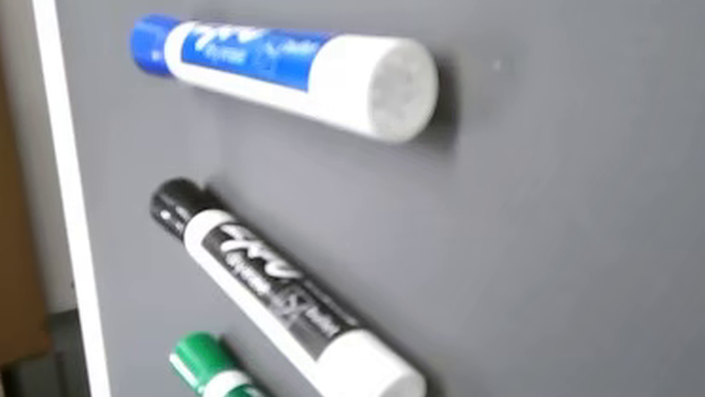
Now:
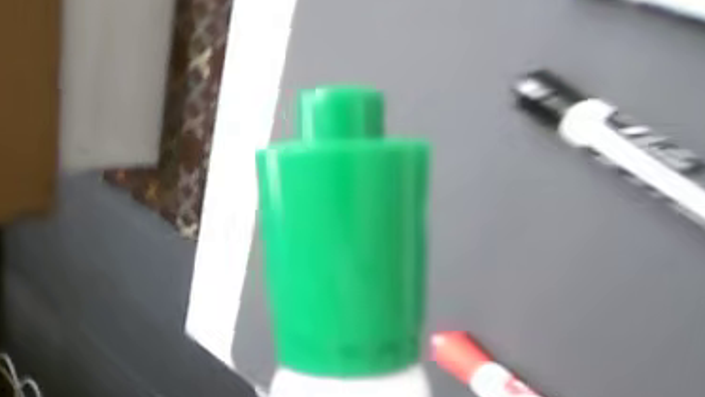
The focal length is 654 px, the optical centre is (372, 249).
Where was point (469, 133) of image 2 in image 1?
[175, 256]
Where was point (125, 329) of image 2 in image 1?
out of view
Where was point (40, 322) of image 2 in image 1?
out of view
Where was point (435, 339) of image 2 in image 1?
out of view
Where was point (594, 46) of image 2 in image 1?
[212, 142]
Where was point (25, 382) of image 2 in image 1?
out of view
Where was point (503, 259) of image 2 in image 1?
out of view
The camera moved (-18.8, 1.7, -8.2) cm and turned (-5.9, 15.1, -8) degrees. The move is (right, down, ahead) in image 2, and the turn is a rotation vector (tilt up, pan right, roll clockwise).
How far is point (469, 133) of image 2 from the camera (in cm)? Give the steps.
Same point in image 1: (175, 256)
Lens distortion: small
Without the rotation = (175, 256) rotated by (5.9, -15.1, 8) degrees = (-30, 140)
Shift in x = -30 - 469 = -499 px
Pixels from centre = -30 - 372 = -402 px
Depth = (focal length * move right - pixels from centre * move ahead) / shift = (654 * (-18.8) - (-402) * (-8.2)) / (-499) = (-12295.2 - 3296.4) / (-499) = -15591.6 / (-499) = 31.2 cm
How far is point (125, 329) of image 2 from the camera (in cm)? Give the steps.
Same point in image 1: out of view, so can't triangulate
Depth by eye: about 175.6 cm
